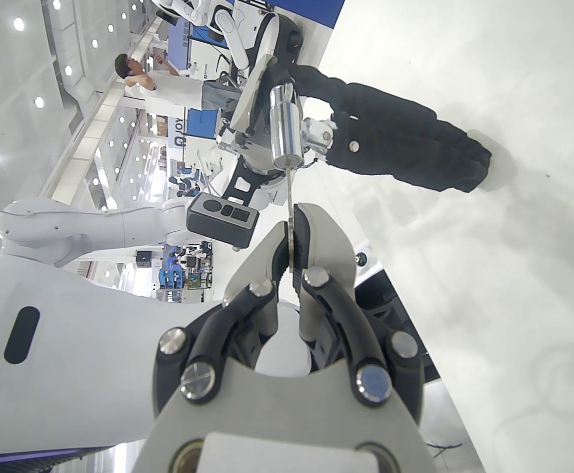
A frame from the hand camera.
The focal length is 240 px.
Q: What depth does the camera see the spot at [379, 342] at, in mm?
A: About 75 millimetres.
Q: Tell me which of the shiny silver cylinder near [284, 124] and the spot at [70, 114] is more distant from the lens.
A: Probably the spot at [70, 114].
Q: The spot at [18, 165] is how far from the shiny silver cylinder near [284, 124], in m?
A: 5.357 metres
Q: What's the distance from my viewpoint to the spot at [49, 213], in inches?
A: It's roughly 16.0 inches from the lens.
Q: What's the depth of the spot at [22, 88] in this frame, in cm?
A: Somewhere near 301.7 centimetres.
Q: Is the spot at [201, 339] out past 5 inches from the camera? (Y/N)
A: N
